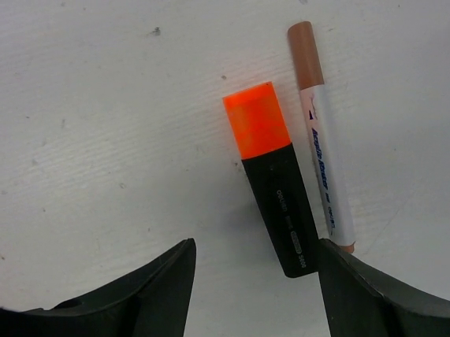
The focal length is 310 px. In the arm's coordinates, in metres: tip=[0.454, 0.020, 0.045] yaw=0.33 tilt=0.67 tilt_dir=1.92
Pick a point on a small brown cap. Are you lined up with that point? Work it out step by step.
Small brown cap: at (300, 35)
Spot straight below the gripper: (257, 214)
Error right in the image: about 0.023 m
Error up in the image: about 0.094 m
Image right, in the arm's axes = (cos(yaw), sin(yaw)) = (cos(0.33), sin(0.33)) = (0.946, 0.324)
Image up, in the arm's axes = (-sin(yaw), cos(yaw)) = (-0.324, 0.946)
Move = error right * image right + error up * image up = 0.023 * (0.946, 0.324) + 0.094 * (-0.324, 0.946) = (-0.009, 0.096) m
Goal = tip + move = (0.454, 0.020) + (-0.009, 0.096) = (0.445, 0.116) m
Distance to move = sqrt((-0.009)^2 + 0.096^2) = 0.096 m
Lined up (within 0.02 m)? 0.096 >= 0.02, so no
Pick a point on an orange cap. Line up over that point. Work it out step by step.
Orange cap: at (254, 114)
Spot straight below the gripper: (257, 214)
Error right in the image: about 0.000 m
Error up in the image: about 0.055 m
Image right, in the arm's axes = (cos(yaw), sin(yaw)) = (cos(0.33), sin(0.33)) = (0.946, 0.324)
Image up, in the arm's axes = (-sin(yaw), cos(yaw)) = (-0.324, 0.946)
Move = error right * image right + error up * image up = 0.000 * (0.946, 0.324) + 0.055 * (-0.324, 0.946) = (-0.018, 0.052) m
Goal = tip + move = (0.454, 0.020) + (-0.018, 0.052) = (0.436, 0.072) m
Distance to move = sqrt((-0.018)^2 + 0.052^2) = 0.055 m
Already lined up (within 0.02 m)? 0.055 >= 0.02, so no
